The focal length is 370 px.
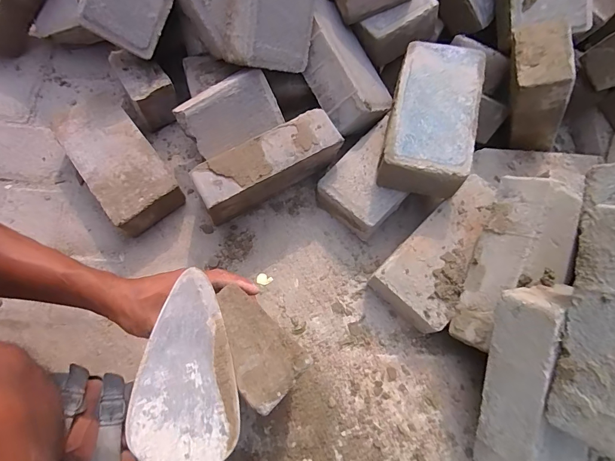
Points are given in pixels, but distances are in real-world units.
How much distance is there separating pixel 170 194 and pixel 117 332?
8.30 inches

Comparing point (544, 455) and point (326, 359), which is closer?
point (544, 455)

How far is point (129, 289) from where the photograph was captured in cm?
36.2

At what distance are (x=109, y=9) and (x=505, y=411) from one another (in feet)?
2.215

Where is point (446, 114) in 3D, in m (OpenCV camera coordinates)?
(0.178, -0.151, 0.508)

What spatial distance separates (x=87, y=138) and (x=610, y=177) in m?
0.663

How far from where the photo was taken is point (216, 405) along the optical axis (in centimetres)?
29.0

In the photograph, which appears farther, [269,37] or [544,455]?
[269,37]

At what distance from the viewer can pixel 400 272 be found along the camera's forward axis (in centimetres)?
50.5

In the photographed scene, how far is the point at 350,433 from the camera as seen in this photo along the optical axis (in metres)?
0.494

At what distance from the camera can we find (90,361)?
1.604 feet

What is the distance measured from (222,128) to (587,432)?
1.695 feet

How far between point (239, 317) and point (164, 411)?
98 millimetres

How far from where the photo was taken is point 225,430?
285 mm

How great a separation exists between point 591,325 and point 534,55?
0.367 metres

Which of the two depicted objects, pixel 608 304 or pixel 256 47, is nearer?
pixel 608 304

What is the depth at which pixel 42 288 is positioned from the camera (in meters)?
0.343

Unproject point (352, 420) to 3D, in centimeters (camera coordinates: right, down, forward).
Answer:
(5.8, 25.0, 50.0)

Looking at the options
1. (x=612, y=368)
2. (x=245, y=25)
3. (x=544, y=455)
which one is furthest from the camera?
(x=245, y=25)

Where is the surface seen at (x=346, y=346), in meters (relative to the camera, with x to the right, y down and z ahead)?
(0.053, 0.164, 0.533)

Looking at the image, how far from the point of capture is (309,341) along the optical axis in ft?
1.744

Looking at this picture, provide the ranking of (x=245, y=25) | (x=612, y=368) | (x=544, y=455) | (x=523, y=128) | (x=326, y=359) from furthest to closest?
(x=523, y=128)
(x=326, y=359)
(x=245, y=25)
(x=544, y=455)
(x=612, y=368)

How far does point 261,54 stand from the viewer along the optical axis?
497 millimetres
